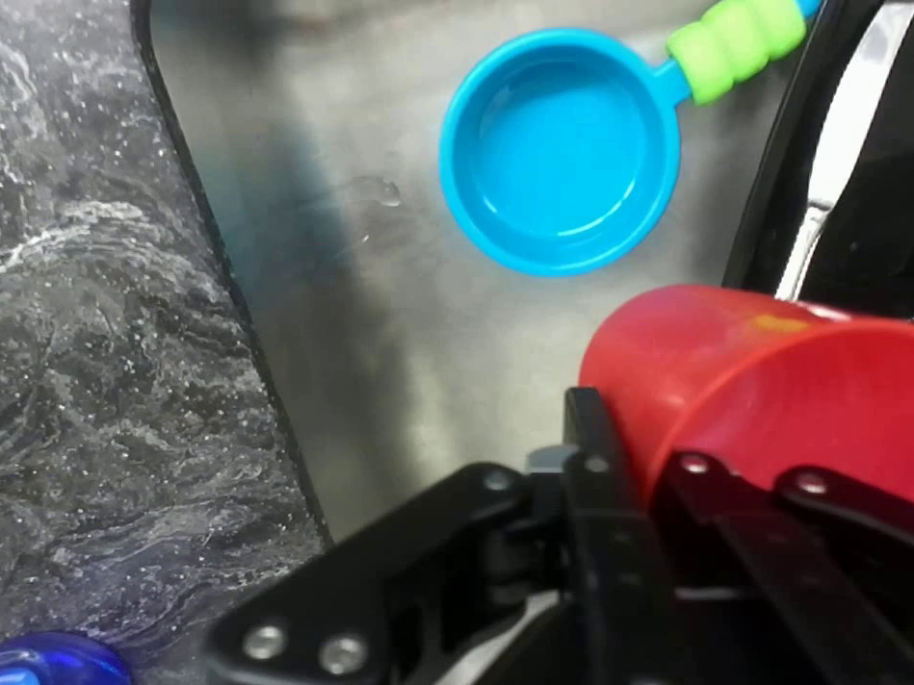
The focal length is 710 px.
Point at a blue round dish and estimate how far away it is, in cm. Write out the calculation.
Pixel: (562, 133)
Edges: (443, 128), (676, 175)
Span in pixels = √((676 - 443)² + (175 - 128)²) = 238 px
Physical span ≈ 11.8 cm
Distance from the camera = focal length · physical span / span in pixels = 710 · 11.8 / 238 = 35.2 cm
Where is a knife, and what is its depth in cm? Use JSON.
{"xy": [862, 83], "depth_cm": 35.4}
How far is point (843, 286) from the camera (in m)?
0.402
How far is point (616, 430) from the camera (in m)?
0.152
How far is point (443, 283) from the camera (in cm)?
41.6
